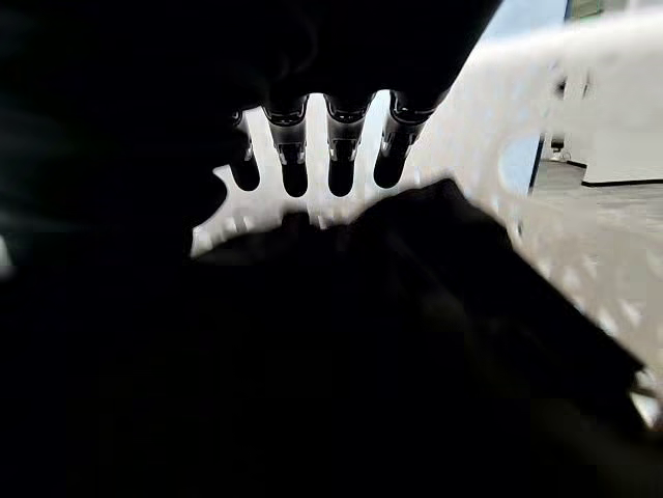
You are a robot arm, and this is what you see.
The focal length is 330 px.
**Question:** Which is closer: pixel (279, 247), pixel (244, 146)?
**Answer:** Going with pixel (244, 146).

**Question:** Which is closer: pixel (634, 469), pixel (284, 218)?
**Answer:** Going with pixel (634, 469).

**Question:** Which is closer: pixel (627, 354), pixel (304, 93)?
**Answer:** Going with pixel (304, 93).

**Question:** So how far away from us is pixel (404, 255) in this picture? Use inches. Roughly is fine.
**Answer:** Maybe 5 in.

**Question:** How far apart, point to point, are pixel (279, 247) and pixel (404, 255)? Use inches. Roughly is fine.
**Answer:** roughly 2 in

